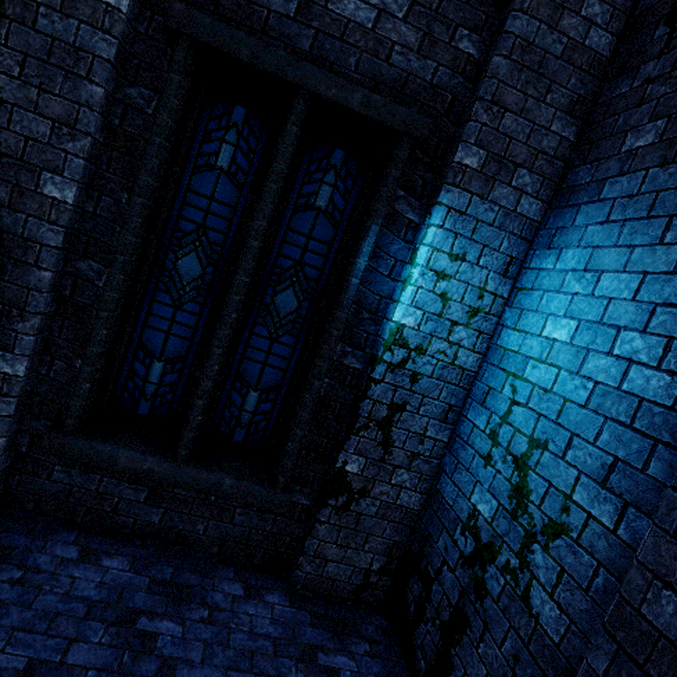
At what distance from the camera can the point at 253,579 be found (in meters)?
4.33

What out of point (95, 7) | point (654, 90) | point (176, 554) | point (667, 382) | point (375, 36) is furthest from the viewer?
point (176, 554)

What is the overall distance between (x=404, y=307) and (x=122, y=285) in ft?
8.26

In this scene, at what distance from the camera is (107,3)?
10.7 feet

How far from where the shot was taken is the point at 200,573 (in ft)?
13.6

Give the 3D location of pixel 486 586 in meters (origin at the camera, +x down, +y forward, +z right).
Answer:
(1.88, 3.39, 1.12)

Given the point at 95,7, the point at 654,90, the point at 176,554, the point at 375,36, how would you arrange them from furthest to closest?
the point at 176,554 > the point at 375,36 > the point at 654,90 > the point at 95,7

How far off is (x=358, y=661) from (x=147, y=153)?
468 centimetres

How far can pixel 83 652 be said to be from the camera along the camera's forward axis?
9.85 ft

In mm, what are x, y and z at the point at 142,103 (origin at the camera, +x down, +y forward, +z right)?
(-1960, 3667, -1642)

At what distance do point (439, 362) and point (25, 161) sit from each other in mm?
3804

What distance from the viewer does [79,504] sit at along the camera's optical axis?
4.15m

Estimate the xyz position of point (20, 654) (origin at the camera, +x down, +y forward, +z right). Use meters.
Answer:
(2.07, 2.84, -2.09)

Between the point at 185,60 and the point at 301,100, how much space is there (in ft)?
3.23

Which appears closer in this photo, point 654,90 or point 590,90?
point 654,90

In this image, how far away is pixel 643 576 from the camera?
6.74ft

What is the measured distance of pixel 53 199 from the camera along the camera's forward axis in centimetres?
342

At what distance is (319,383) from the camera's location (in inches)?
166

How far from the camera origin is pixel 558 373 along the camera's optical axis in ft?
11.2

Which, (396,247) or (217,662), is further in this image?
(396,247)

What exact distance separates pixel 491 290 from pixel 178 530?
12.6 ft

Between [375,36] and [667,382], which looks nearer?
[667,382]

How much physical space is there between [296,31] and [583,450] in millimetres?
3963
